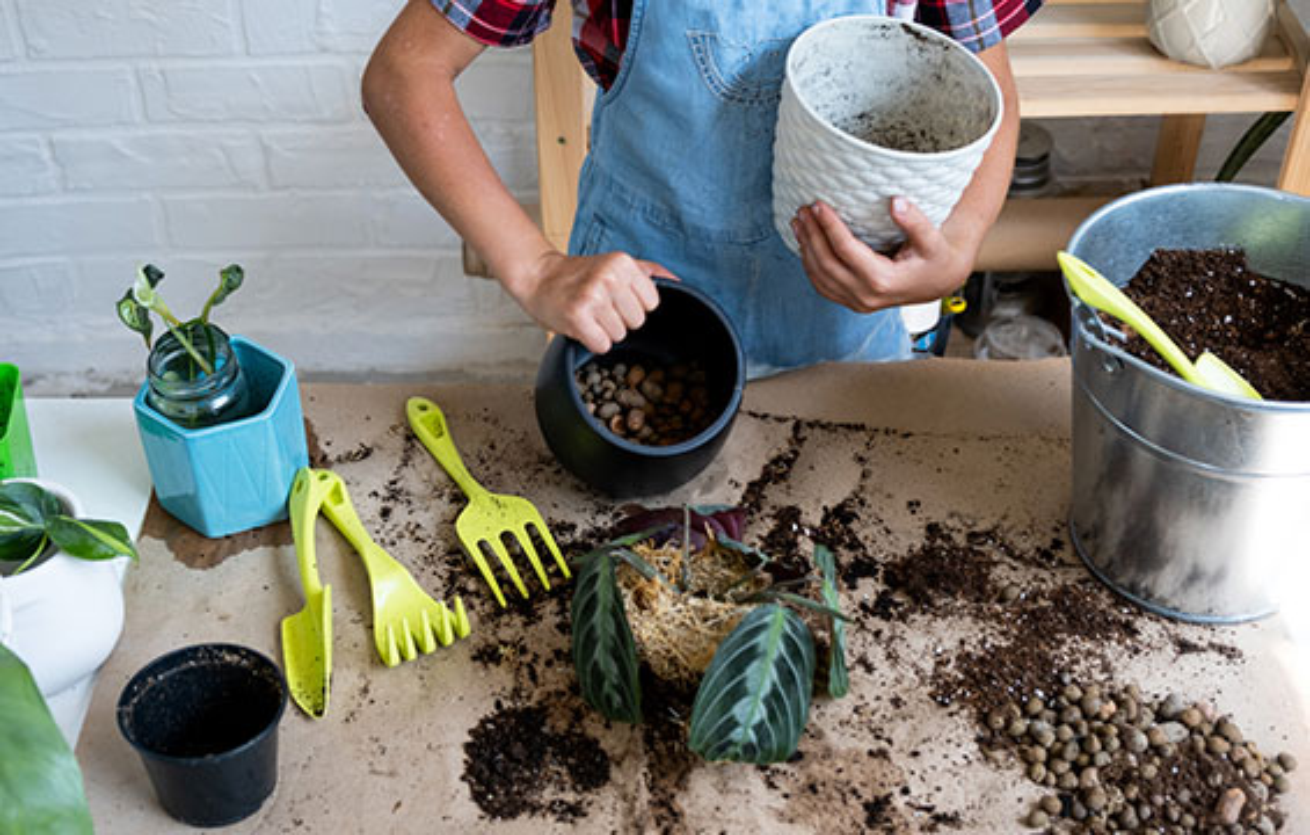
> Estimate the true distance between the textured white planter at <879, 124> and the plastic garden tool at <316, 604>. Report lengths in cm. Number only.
52.6
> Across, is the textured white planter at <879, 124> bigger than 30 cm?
no
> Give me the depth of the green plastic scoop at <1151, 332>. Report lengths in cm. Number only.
134.2
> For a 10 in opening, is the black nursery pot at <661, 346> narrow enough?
yes
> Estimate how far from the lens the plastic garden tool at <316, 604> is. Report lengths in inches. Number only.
54.9
